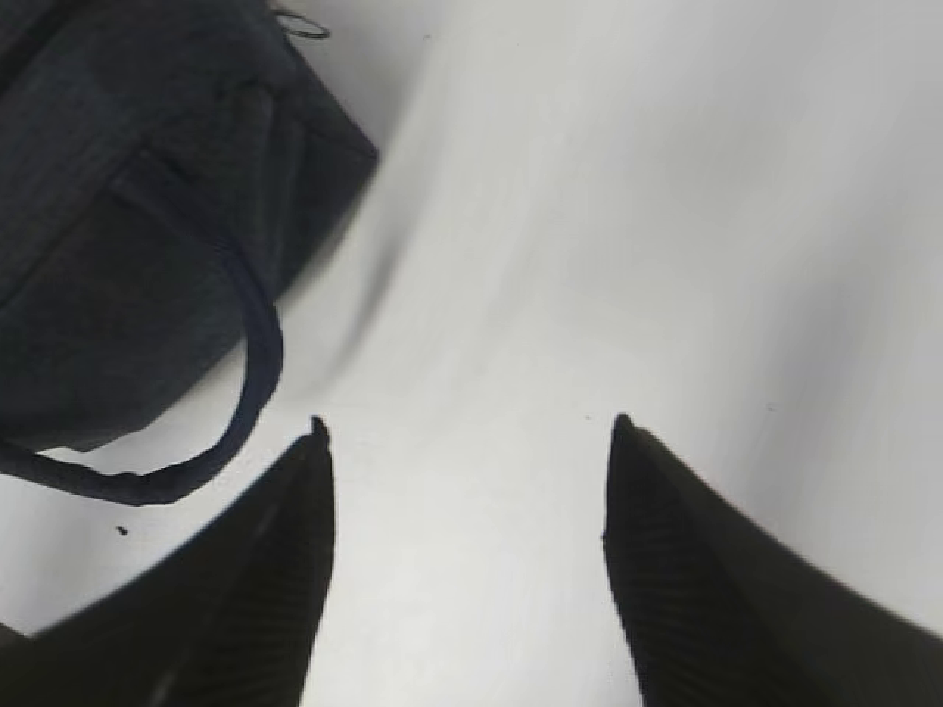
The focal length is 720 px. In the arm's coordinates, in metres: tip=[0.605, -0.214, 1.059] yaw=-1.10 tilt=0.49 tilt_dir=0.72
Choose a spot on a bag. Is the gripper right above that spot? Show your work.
Bag: pixel (162, 221)
Spot straight below the gripper: (522, 395)
Error right in the image ≈ -0.112 m
Error up in the image ≈ 0.065 m
Image right, in the arm's axes = (cos(yaw), sin(yaw)) = (cos(-1.10), sin(-1.10)) = (0.454, -0.891)
Image up, in the arm's axes = (-sin(yaw), cos(yaw)) = (0.891, 0.454)
Move = error right · image right + error up · image up = -0.112 · (0.454, -0.891) + 0.065 · (0.891, 0.454) = (0.007, 0.129) m
Goal = tip + move = (0.605, -0.214) + (0.007, 0.129) = (0.612, -0.085) m
Distance to move = √(0.007² + 0.129²) = 0.129 m
Lined up (within 0.02 m)? 0.129 ≥ 0.02, so no
